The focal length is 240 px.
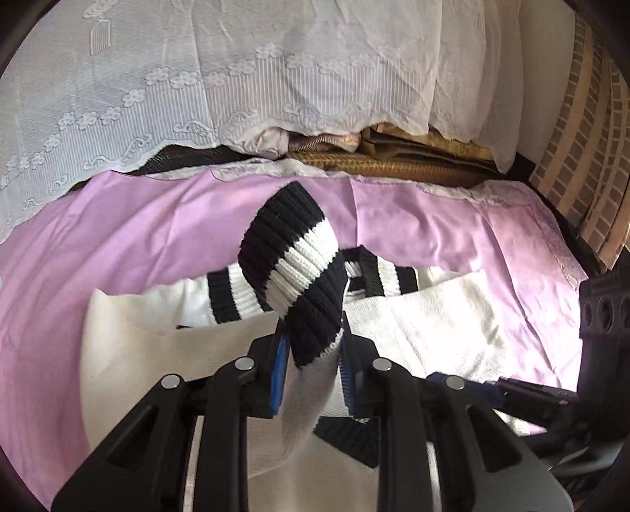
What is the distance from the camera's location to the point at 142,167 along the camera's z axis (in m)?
0.38

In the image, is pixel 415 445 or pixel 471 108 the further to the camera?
pixel 471 108

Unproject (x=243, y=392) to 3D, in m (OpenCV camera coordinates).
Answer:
(-0.023, 0.044, 0.069)

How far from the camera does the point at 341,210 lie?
0.33 meters

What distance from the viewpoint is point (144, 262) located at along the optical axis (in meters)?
0.24

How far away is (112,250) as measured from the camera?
0.759ft

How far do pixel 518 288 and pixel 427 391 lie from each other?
35.2 cm

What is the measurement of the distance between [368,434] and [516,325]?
254mm

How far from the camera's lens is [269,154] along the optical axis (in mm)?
463

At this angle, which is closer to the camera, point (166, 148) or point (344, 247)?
point (344, 247)

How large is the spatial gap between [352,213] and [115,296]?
1.009ft

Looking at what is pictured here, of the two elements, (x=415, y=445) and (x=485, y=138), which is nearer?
(x=415, y=445)

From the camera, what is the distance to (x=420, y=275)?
0.895ft

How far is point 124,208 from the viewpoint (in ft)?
0.96

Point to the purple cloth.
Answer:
[99,255]

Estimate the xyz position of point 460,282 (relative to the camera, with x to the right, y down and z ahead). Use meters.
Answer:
(0.177, 0.028, 0.252)

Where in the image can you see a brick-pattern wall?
[583, 165]

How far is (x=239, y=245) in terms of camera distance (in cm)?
28.0

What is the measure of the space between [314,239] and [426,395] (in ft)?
0.25
